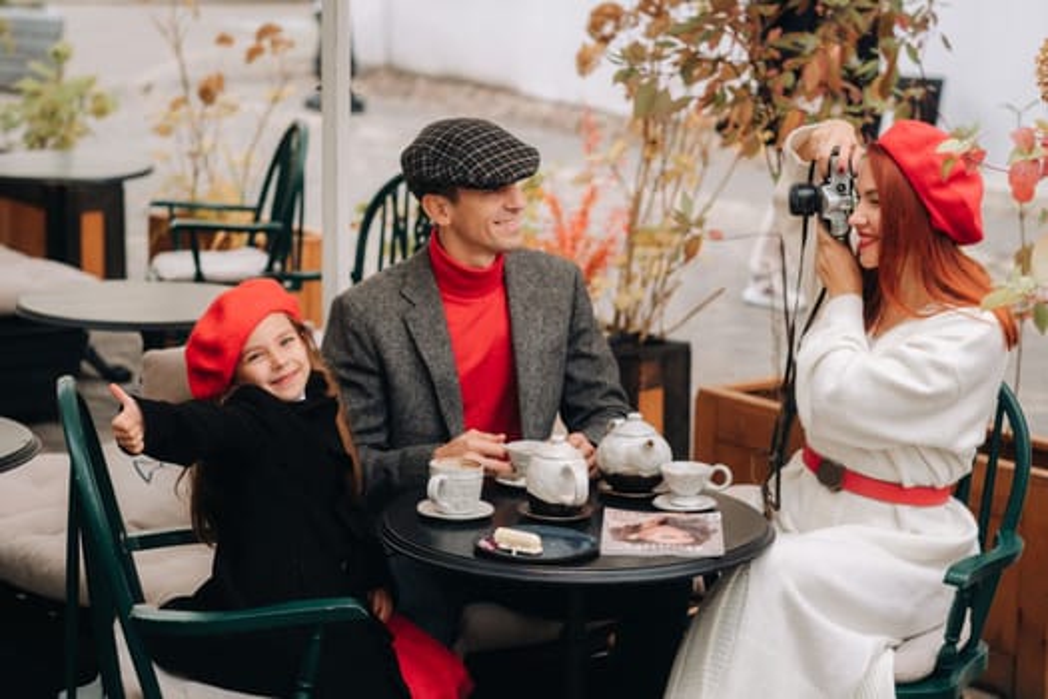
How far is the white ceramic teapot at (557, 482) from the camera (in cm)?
317.4
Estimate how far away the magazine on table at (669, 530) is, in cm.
308.8
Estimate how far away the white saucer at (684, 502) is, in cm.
325.8
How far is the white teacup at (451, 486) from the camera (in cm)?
315.2
